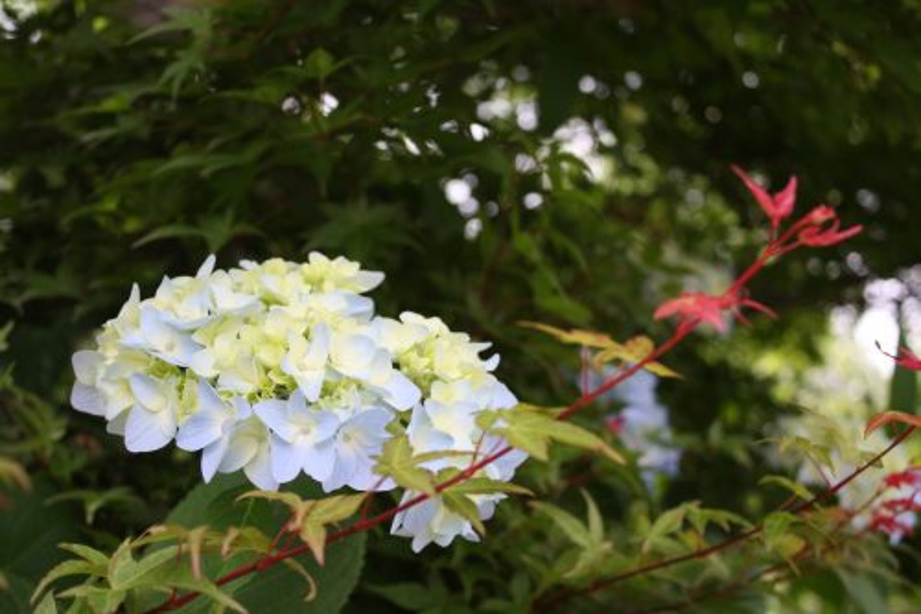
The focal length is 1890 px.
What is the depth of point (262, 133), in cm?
78.5
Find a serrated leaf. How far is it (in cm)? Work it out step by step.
Pixel: (606, 347)
Opposite edges: (520, 321), (678, 375)
Size in the image = √((678 − 520)² + (375 − 321)²) = 167 px
Physical size ≈ 5.4 cm
Depth = focal length × physical size / size in the image = 1890 × 5.4 / 167 = 61.1 cm
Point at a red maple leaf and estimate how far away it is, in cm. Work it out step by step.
Pixel: (708, 308)
Opposite edges: (652, 314), (776, 314)
Size in the image = 776 − 652 = 124 px
Physical size ≈ 3.8 cm
Depth = focal length × physical size / size in the image = 1890 × 3.8 / 124 = 57.9 cm
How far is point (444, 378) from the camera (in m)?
0.576
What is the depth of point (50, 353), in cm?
84.2
